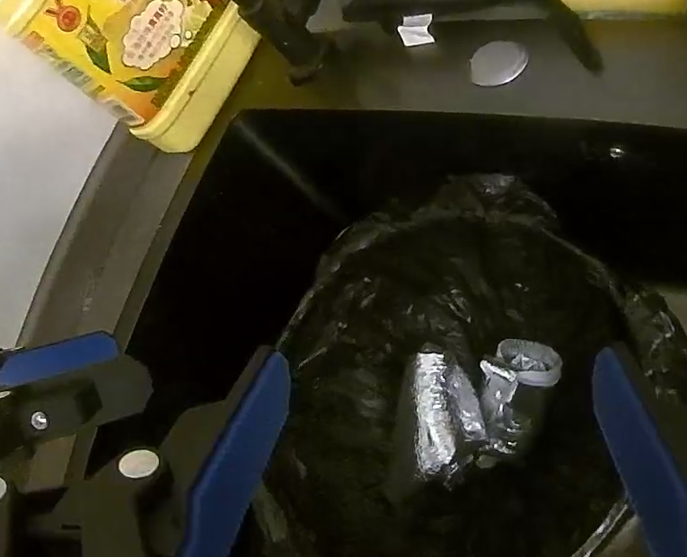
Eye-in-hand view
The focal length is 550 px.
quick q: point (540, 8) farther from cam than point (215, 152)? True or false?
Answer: false
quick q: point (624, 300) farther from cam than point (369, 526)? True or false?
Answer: false
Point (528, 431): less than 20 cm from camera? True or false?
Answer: false
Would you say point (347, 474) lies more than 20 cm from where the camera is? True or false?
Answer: true
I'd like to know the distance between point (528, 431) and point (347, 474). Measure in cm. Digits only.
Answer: 12.9
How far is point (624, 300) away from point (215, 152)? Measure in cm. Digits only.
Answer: 29.3
